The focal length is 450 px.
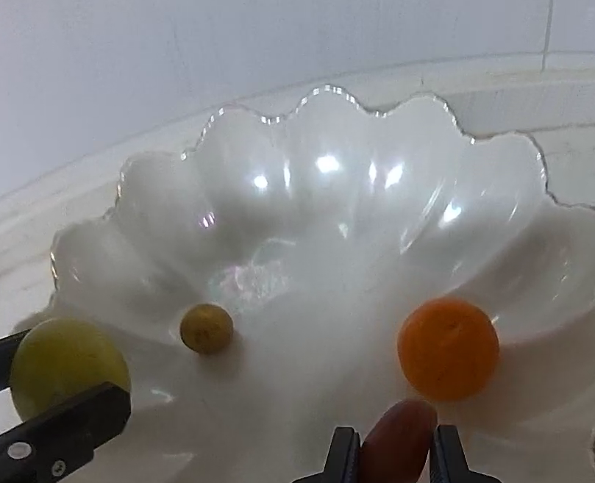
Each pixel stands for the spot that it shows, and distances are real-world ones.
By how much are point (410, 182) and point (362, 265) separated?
5.4cm

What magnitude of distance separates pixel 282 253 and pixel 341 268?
0.128 ft

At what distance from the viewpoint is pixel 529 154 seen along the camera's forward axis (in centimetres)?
19.9

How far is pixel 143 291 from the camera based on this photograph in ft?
0.850

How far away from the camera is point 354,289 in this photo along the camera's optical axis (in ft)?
0.799

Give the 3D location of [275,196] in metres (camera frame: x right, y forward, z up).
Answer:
(-0.014, 0.278, 0.027)

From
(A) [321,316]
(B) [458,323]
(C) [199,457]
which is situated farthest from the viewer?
(A) [321,316]

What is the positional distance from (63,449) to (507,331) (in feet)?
0.602

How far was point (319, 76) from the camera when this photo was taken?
0.296 m

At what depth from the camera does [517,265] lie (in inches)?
7.68

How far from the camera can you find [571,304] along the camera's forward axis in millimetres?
161

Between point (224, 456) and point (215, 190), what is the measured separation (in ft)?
0.507

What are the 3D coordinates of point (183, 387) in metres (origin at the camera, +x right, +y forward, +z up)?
(-0.063, 0.227, -0.074)

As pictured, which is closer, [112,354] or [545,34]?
[112,354]

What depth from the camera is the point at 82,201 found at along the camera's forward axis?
32.6cm

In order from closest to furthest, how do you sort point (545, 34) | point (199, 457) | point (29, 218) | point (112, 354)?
1. point (112, 354)
2. point (199, 457)
3. point (545, 34)
4. point (29, 218)

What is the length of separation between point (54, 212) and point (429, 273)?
0.288 metres

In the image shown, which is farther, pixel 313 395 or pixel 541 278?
pixel 313 395

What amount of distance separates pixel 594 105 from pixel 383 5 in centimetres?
18.8

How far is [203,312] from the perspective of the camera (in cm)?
22.9

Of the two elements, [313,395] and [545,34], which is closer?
[313,395]

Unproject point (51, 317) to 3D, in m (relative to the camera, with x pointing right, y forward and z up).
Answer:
(-0.136, 0.218, -0.034)

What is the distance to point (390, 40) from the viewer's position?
10.92 inches
